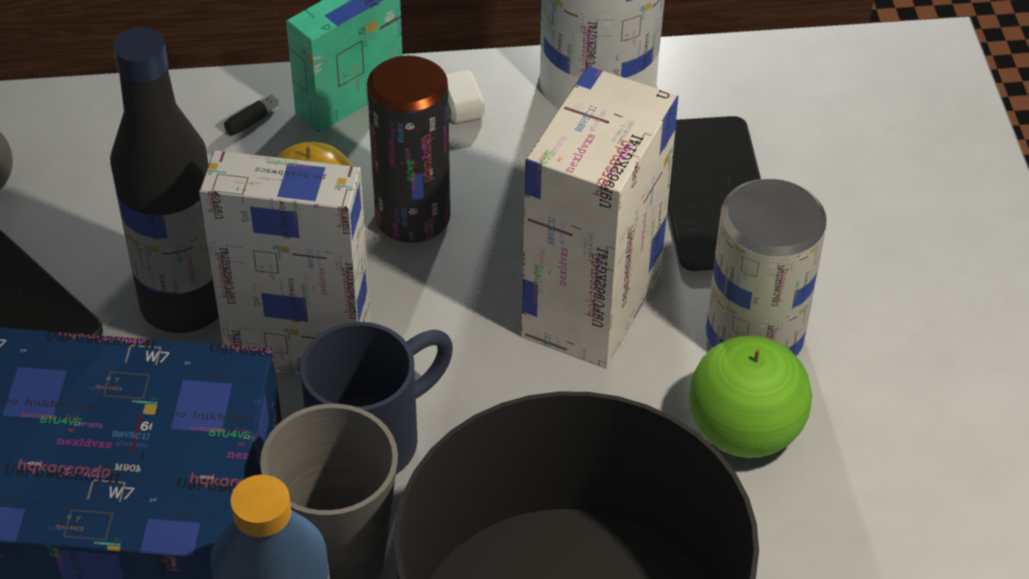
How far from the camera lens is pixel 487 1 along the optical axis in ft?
5.95

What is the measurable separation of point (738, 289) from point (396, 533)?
0.30 m

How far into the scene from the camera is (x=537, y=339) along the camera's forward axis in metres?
1.33

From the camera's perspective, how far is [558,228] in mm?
1239

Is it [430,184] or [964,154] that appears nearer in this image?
[430,184]

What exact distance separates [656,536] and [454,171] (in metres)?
0.34

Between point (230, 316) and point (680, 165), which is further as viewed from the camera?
point (680, 165)

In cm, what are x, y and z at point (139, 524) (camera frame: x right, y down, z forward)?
(-21.0, 13.2, 112.1)

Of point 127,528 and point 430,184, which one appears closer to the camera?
point 127,528

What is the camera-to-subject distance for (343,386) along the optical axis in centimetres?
128.2

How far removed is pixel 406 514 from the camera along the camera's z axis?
111.7cm

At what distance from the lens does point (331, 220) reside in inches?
47.01

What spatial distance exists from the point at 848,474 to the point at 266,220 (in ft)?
1.31

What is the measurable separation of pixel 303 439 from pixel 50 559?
159 millimetres

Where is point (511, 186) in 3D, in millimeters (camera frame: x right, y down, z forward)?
(-2, -74, 1426)

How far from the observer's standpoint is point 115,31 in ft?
5.88

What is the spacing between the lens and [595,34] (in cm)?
140.8
